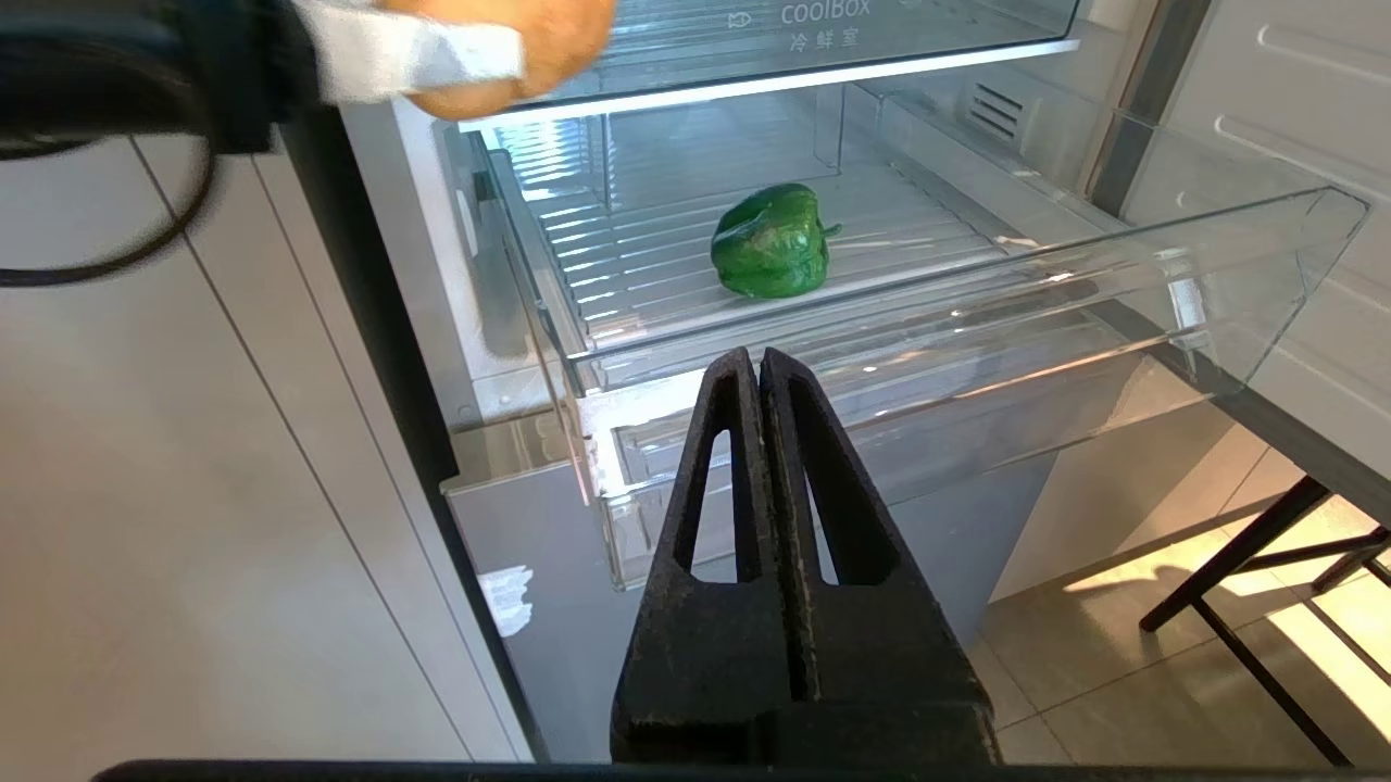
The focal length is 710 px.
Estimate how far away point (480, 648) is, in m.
0.77
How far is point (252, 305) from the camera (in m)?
0.46
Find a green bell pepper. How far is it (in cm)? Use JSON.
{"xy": [769, 240], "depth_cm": 50.5}
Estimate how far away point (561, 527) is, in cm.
55.1
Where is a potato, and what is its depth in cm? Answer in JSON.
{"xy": [563, 41], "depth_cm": 25.2}
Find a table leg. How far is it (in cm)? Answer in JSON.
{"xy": [1247, 549], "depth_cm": 105.6}
